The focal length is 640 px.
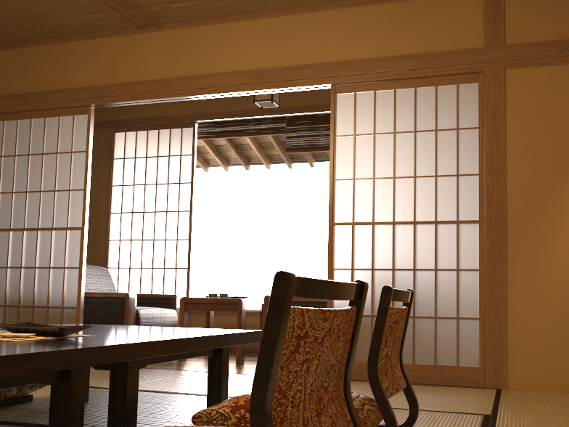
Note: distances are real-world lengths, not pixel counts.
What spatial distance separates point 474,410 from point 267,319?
2109 millimetres

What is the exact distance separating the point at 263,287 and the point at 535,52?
9.26 meters

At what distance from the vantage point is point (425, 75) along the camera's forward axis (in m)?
4.11

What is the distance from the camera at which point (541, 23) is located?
154 inches

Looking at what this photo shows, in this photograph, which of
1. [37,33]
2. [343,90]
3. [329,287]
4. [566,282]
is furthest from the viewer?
[37,33]

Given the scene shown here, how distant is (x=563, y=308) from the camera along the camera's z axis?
12.0 ft

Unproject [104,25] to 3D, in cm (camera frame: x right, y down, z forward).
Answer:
(-134, -140, 490)

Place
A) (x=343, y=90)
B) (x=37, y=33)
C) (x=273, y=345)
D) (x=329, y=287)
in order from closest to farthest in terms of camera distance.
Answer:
(x=273, y=345)
(x=329, y=287)
(x=343, y=90)
(x=37, y=33)

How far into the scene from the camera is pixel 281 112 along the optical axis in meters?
6.27

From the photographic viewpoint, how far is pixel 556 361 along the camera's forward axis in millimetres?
3624

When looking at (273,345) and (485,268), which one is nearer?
(273,345)

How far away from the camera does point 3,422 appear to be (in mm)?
2504

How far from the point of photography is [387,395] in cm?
202

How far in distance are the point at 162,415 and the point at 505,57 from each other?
2881 mm

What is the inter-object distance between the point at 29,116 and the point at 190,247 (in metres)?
1.97

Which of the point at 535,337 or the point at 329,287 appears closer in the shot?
the point at 329,287

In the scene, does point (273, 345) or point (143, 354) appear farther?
point (143, 354)

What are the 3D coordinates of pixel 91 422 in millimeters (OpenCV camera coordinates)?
(-758, 821, 2530)

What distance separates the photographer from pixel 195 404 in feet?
9.84

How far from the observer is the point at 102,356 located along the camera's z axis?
5.86 ft

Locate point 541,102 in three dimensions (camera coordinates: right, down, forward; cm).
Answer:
(155, -67, 385)

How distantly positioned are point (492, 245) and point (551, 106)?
905mm

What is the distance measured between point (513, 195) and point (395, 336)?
2047mm
